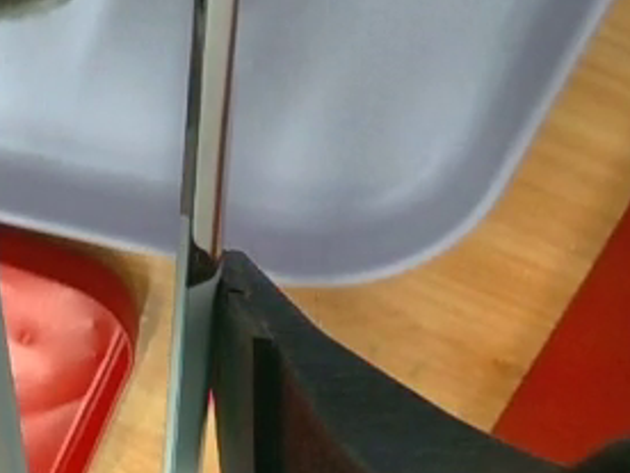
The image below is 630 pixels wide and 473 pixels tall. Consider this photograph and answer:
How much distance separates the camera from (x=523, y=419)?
9.49 inches

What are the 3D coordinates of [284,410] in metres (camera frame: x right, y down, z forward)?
(-0.003, 0.015, 0.089)

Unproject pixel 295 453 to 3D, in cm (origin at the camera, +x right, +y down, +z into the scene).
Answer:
(-0.2, 1.7, 8.1)

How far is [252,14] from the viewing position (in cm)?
17.0

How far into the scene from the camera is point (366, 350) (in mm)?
237

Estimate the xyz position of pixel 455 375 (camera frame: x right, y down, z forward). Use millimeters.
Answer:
(31, 32, 242)

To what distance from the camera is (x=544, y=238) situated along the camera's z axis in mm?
212

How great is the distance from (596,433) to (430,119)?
7.0cm

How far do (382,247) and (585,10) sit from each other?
0.061 meters

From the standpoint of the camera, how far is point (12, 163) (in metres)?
0.190

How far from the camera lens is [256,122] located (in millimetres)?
186

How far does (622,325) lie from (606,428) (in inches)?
0.78

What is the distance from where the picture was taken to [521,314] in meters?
0.228

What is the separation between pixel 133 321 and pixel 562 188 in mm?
95

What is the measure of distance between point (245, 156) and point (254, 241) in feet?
0.061

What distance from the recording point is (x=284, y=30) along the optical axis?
17.2 centimetres

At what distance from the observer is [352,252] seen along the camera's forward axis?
0.199 meters

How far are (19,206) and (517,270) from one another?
0.105 m
